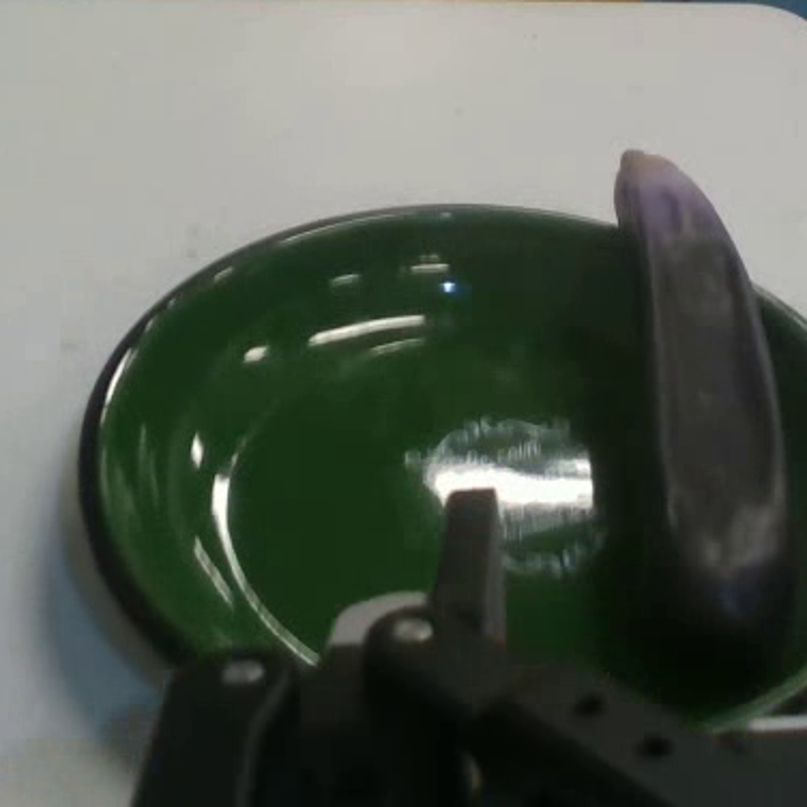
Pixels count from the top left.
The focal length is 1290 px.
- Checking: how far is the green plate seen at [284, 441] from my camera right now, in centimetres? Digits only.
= 37.7
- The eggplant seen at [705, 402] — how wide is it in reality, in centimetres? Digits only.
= 3.6
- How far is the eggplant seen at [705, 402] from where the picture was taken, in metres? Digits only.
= 0.353
